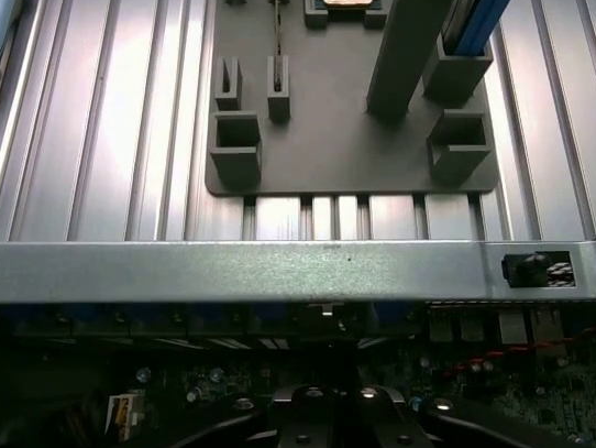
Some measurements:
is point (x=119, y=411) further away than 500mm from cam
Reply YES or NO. NO.
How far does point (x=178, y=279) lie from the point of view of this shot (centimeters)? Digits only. 11.6
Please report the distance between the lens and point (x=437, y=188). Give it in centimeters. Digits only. 30.4
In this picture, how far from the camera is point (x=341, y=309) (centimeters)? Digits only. 15.0
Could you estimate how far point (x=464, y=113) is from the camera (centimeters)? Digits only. 27.6
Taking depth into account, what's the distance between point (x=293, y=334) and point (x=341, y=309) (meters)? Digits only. 0.019
